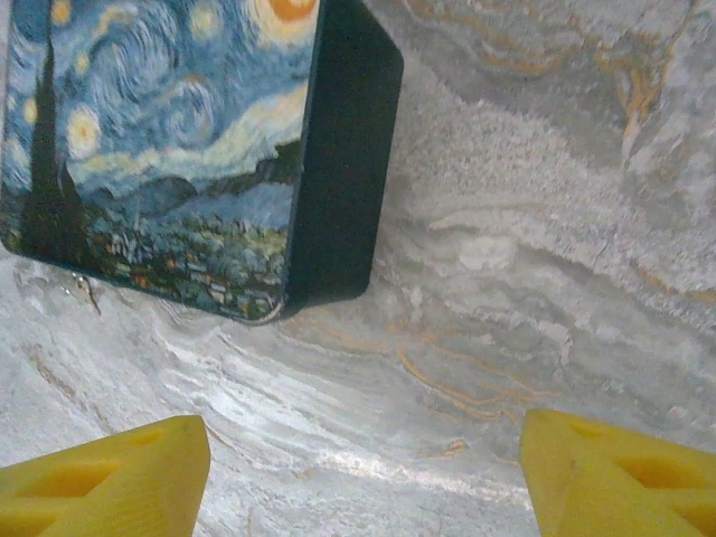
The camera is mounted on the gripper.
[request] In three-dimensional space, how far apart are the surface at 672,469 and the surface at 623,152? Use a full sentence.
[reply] Going straight from the surface at 672,469 to the surface at 623,152 covers 134 millimeters.
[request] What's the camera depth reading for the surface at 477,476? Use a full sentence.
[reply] The depth of the surface at 477,476 is 194 millimeters.
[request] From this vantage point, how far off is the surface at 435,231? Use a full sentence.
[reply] The range from the camera to the surface at 435,231 is 199 millimeters.
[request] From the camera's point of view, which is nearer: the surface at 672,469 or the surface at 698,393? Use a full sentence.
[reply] Of the surface at 672,469 and the surface at 698,393, the one in front from the camera's view is the surface at 672,469.
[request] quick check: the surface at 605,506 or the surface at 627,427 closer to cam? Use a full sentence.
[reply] From the camera's viewpoint, the closer of the surface at 605,506 and the surface at 627,427 is the surface at 605,506.
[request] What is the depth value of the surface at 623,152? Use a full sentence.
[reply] The range from the camera to the surface at 623,152 is 167 millimeters.
